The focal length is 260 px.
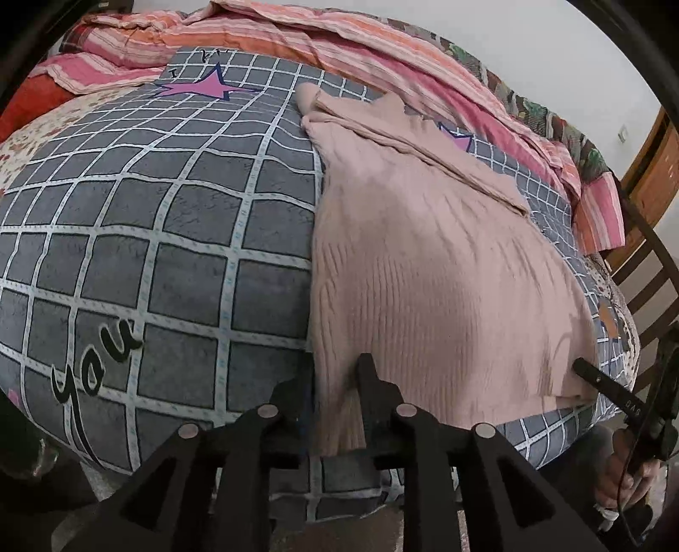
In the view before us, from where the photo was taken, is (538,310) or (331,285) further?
(538,310)

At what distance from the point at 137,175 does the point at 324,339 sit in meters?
0.143

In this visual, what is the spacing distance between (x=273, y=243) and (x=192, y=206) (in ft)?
0.159

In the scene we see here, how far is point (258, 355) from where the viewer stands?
0.106 metres

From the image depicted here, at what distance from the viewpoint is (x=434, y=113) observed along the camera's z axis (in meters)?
0.409

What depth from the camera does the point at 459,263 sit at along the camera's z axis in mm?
151

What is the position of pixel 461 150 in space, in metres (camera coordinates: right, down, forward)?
(0.238, -0.275, 0.401)

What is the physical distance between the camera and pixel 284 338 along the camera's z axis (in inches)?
4.40

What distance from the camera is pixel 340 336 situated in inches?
4.39

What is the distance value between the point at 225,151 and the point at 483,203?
0.277 meters

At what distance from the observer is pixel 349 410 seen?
0.105 metres

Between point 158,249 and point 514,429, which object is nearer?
point 158,249

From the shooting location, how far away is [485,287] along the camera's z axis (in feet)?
0.530

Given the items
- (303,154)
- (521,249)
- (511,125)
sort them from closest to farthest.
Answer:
1. (303,154)
2. (521,249)
3. (511,125)

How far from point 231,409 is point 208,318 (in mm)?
39

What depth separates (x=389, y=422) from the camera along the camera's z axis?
0.075m

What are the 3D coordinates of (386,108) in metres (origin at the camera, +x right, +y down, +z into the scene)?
(0.085, -0.316, 0.352)
